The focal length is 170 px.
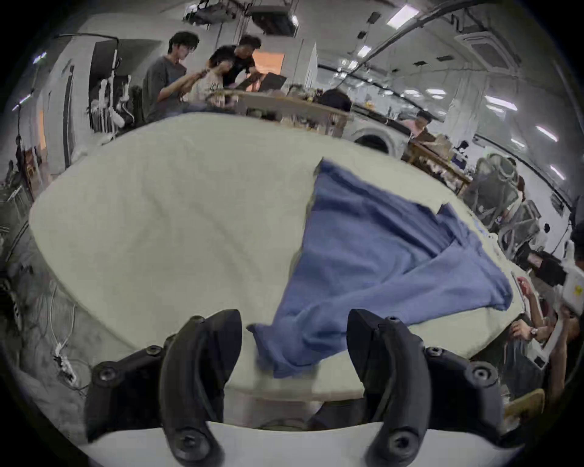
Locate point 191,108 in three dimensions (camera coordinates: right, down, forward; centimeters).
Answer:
(-81.9, -102.4, 100.9)

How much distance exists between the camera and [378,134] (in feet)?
3.799

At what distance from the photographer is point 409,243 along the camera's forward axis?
0.811ft

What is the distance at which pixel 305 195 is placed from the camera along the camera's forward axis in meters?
0.277

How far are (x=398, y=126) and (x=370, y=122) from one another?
25.3 cm

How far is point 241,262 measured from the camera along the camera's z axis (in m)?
0.160

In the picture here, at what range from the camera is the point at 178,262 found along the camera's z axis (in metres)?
0.141

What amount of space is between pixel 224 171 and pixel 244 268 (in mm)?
205

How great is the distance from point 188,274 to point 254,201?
135 mm

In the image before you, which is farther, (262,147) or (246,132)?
(246,132)

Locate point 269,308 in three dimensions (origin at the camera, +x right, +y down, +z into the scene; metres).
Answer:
(-0.019, 0.062, 0.135)

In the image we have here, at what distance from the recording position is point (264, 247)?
7.10 inches

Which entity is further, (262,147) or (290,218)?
(262,147)

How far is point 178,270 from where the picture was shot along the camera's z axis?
0.444 ft

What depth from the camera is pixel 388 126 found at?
109.2cm

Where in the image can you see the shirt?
(378, 251)

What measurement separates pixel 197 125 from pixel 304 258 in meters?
0.713
